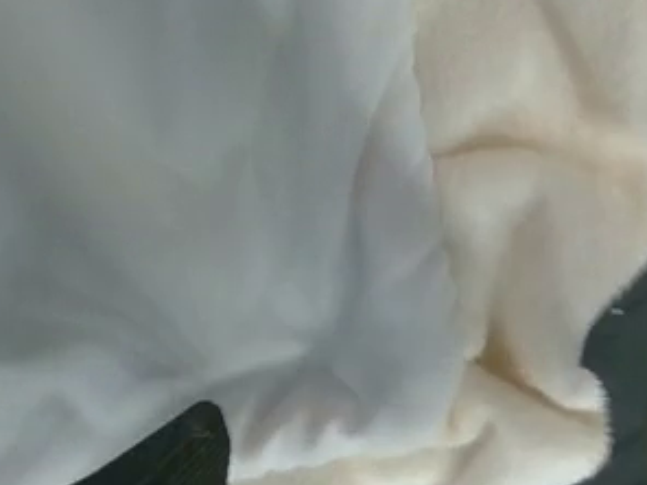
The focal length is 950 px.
the point at x=191, y=296 camera distance:
14.7 cm
the frill at x=501, y=385/the point at x=25, y=132 farther from lens:
the frill at x=501, y=385
range the frill at x=501, y=385 to the point at x=481, y=95:
5.2 cm
lens-to-point at x=481, y=95 distance:
14.5 cm
estimated 3D distance, the point at x=191, y=296 to the point at x=624, y=208:
7.4 cm
the point at x=368, y=387 to the point at x=25, y=132 straight line:
6.3 cm
the point at x=368, y=387 depth (from camera):
15.1 cm
real distance the point at x=147, y=95 to the point at x=523, y=64:
5.6 cm
